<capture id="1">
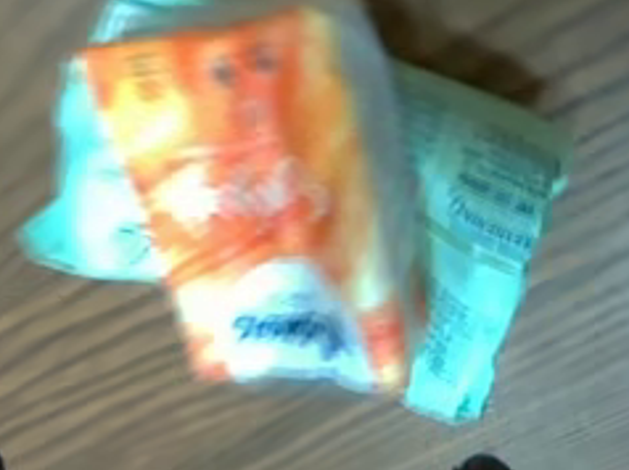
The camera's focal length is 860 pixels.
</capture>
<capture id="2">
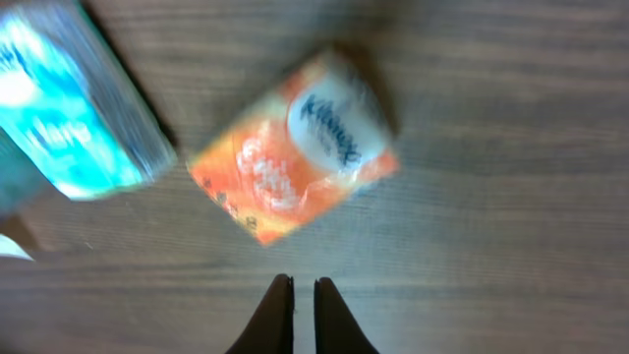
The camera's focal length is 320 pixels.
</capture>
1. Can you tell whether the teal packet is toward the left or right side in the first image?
right
